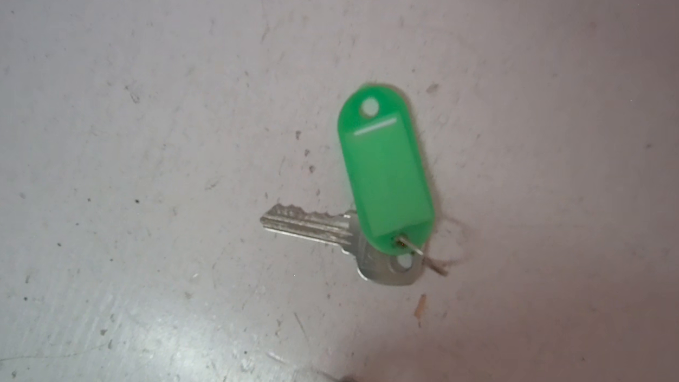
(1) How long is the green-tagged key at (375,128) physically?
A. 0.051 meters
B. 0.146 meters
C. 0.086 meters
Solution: A. 0.051 meters
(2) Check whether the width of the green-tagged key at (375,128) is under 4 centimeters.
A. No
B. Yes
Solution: B. Yes
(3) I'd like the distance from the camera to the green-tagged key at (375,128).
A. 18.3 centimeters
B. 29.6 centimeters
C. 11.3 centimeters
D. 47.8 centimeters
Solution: C. 11.3 centimeters
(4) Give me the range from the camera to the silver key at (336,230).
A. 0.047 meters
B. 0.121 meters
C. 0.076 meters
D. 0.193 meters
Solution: B. 0.121 meters
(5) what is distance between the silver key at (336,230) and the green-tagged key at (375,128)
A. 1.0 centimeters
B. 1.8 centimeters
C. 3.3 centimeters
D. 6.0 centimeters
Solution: C. 3.3 centimeters
